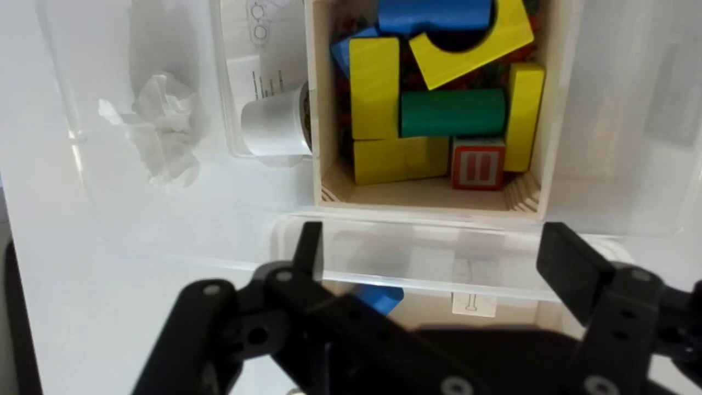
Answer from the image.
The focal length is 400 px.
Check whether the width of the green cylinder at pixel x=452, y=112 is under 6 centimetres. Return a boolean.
true
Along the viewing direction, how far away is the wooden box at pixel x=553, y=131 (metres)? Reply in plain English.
The wooden box at pixel x=553, y=131 sits 0.210 metres from the camera.
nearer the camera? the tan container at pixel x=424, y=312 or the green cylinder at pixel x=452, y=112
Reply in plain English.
Measured from the camera, the closer of the tan container at pixel x=424, y=312 and the green cylinder at pixel x=452, y=112 is the green cylinder.
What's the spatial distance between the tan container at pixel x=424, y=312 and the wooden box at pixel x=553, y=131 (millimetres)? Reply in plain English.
In the real scene, the tan container at pixel x=424, y=312 and the wooden box at pixel x=553, y=131 are separated by 194 millimetres, point to point.
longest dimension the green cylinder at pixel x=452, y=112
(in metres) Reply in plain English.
Physically, the green cylinder at pixel x=452, y=112 is about 0.063 metres in length.
